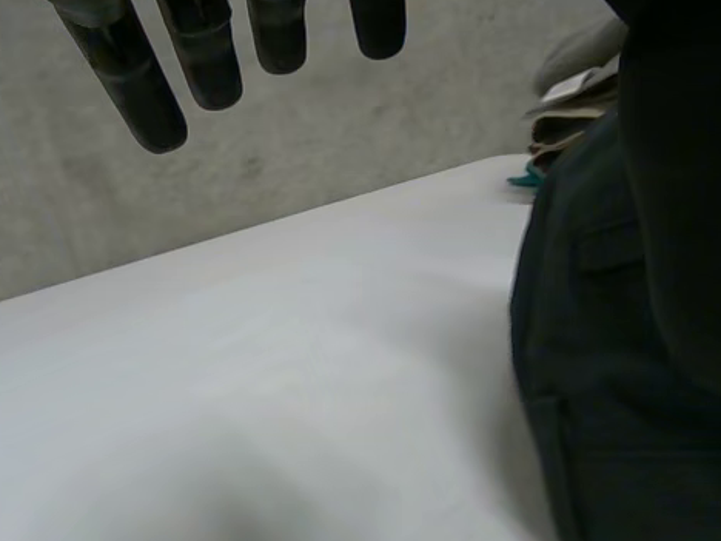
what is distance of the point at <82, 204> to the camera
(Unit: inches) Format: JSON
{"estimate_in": 25.6}
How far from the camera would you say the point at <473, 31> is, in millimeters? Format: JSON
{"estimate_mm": 907}
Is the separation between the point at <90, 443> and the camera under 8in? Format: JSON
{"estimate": false}
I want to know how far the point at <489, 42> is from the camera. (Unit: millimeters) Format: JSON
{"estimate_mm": 927}
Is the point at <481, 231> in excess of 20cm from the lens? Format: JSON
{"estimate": true}
